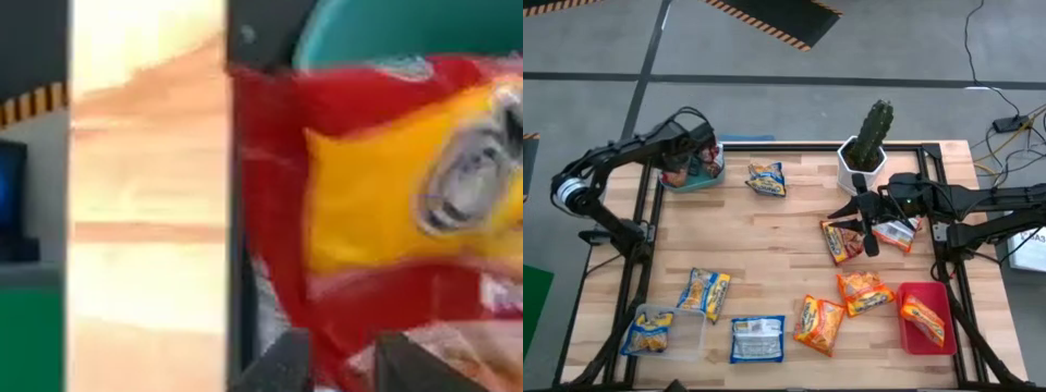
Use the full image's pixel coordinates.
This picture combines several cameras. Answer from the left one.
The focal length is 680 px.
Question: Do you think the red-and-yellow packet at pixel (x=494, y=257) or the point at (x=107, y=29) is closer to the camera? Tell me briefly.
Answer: Looks like the red-and-yellow packet at pixel (x=494, y=257).

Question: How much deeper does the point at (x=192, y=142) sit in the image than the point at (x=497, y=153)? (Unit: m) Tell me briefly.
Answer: About 0.167 meters further away.

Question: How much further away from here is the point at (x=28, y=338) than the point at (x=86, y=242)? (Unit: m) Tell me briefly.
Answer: The point at (x=28, y=338) is farther by 0.704 meters.

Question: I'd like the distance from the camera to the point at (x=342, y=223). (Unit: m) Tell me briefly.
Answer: It's about 0.114 meters away.

